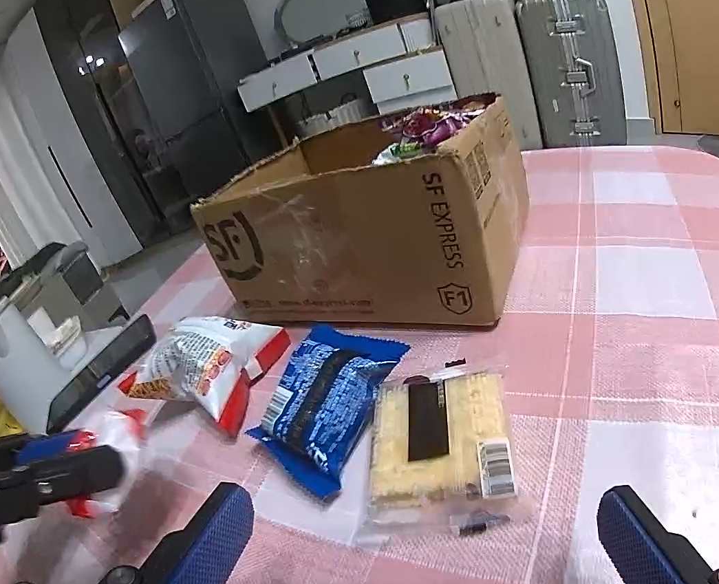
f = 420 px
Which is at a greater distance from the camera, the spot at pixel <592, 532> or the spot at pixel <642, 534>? spot at pixel <592, 532>
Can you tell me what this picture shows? Several wrapped snack packets lie on a pink and white checked tablecloth in front of an open SF Express carton, with gripper parts at the edges and a room with drawers and suitcases behind.
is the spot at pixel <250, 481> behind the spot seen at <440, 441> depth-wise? Yes
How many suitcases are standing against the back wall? There are two suitcases standing side by side.
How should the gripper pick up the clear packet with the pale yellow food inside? Hold it gently by its edges so that the food inside doesn't get crushed.
